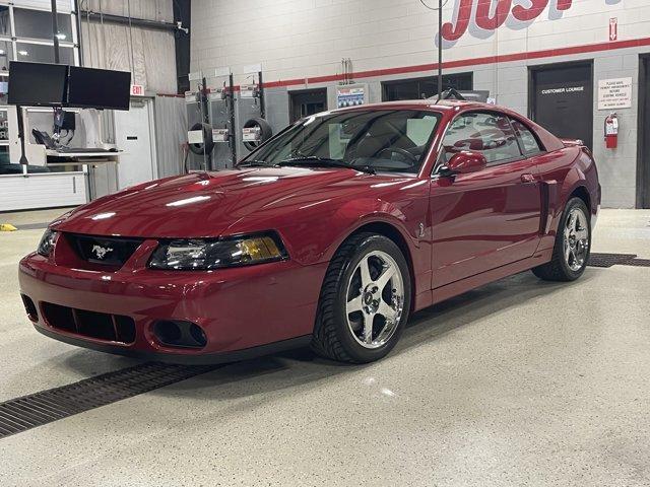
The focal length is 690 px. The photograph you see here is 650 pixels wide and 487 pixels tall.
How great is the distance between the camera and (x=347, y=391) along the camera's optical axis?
8.68 feet

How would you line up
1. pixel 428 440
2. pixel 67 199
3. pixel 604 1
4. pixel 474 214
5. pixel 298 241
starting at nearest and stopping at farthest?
pixel 428 440, pixel 298 241, pixel 474 214, pixel 604 1, pixel 67 199

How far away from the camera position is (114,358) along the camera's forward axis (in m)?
3.19

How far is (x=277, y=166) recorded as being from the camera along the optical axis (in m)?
3.45

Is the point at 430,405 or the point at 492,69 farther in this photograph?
the point at 492,69

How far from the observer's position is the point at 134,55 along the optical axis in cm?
1451

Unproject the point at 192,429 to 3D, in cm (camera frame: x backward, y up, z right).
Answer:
(-232, -63, -45)

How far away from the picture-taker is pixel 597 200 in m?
4.70

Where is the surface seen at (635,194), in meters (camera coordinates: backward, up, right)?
(-9.36, 0.67, 4.21)

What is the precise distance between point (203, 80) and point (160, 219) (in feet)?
38.9

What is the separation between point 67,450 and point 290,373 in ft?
3.17

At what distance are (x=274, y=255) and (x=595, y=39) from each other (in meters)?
8.36

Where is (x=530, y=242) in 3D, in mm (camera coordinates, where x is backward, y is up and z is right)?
(-3936, 3, 1174)

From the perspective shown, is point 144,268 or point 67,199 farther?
point 67,199

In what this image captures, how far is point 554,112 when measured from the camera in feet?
32.9

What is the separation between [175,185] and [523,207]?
6.31 feet

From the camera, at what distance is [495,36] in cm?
1028

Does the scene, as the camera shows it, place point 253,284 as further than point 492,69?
No

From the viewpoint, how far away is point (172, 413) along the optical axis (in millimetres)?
2475

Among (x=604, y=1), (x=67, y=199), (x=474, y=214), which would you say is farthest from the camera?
(x=67, y=199)

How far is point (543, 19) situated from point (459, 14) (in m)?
1.35

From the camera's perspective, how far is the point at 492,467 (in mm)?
1993

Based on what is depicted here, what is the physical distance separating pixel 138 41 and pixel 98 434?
13609 millimetres
